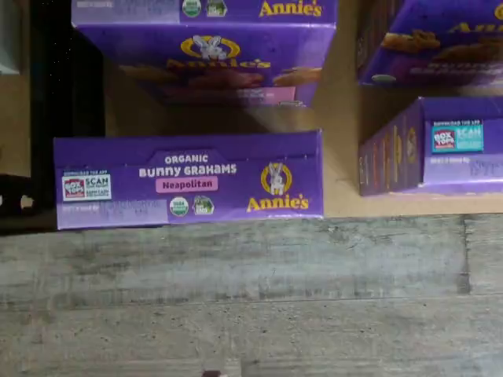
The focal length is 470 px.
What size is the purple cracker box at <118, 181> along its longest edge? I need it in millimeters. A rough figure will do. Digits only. 135
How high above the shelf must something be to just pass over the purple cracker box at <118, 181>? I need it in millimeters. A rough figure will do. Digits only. 202
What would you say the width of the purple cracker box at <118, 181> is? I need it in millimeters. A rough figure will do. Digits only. 44
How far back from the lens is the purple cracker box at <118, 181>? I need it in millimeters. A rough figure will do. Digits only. 241
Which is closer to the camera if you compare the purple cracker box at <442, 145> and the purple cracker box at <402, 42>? purple cracker box at <442, 145>
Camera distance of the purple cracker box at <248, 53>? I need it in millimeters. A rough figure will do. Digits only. 279
